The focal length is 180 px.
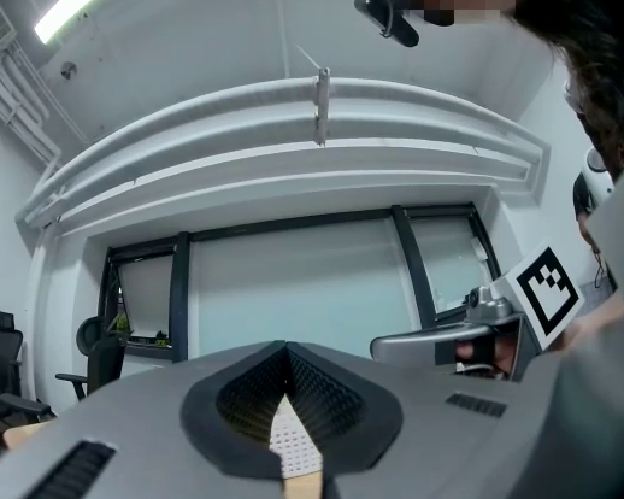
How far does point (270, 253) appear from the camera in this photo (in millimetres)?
1296

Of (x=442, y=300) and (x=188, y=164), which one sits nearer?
(x=188, y=164)

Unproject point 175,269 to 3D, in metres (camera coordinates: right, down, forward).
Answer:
(-0.984, 0.139, 1.093)

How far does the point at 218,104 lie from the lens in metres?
0.637

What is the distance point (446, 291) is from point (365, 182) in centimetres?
101.2

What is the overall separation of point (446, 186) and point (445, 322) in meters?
0.974

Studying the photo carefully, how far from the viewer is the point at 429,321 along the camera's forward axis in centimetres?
109.5

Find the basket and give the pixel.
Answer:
(294, 440)

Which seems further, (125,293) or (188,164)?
(125,293)

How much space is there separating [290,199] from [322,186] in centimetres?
20.9

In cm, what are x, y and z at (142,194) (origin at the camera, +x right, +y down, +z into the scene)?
(-122.9, -42.9, 98.2)

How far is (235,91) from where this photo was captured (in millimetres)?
627

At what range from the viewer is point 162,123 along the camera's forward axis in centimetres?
60.5

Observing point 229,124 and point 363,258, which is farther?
point 363,258

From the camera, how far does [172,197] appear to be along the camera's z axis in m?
1.049

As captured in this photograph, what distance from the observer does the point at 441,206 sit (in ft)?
4.656

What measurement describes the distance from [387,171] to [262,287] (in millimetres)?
1180

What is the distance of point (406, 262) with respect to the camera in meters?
1.291
